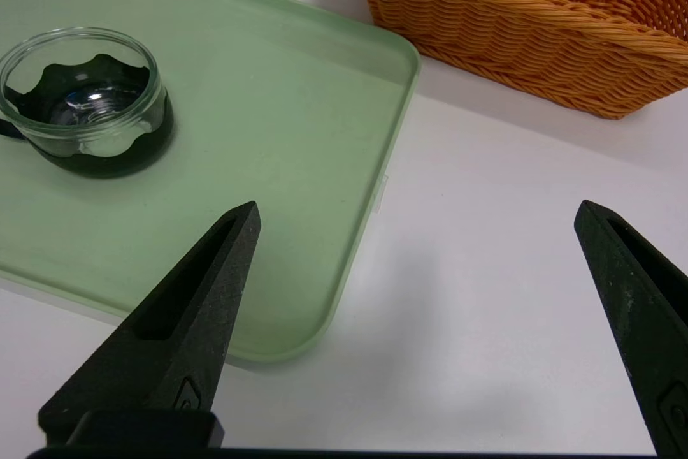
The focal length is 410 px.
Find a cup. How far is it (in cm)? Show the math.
Location: (75, 90)
Edges: (45, 158), (112, 31)
Size in the image = sqrt((112 - 45)^2 + (158 - 31)^2) = 144 px
Actual size ≈ 8.0 cm
Depth = focal length * actual size / size in the image = 410 * 8.0 / 144 = 22.8 cm
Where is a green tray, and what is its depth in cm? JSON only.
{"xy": [290, 78], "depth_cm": 30.5}
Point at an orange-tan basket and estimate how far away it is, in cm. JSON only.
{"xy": [602, 55], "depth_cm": 27.5}
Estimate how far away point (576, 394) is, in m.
0.225
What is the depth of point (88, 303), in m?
0.209
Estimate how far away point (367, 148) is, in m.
0.285
